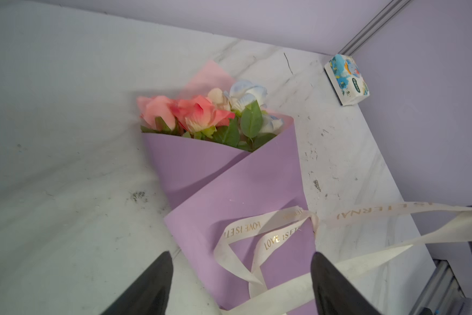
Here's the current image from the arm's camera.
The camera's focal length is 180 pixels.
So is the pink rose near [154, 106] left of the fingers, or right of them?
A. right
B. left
B
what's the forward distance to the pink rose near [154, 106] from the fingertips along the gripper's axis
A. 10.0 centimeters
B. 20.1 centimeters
B
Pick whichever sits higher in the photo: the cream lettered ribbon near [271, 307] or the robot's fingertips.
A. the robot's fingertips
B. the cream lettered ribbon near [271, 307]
A
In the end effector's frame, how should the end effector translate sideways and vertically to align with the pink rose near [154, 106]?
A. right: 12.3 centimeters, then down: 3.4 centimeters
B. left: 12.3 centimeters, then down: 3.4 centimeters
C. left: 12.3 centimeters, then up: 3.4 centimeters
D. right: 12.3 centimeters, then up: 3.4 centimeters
C
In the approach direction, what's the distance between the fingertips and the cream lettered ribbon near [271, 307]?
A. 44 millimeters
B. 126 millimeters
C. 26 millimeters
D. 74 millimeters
A
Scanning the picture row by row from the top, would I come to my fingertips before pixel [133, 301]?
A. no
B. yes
B
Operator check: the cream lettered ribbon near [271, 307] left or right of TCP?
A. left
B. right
B
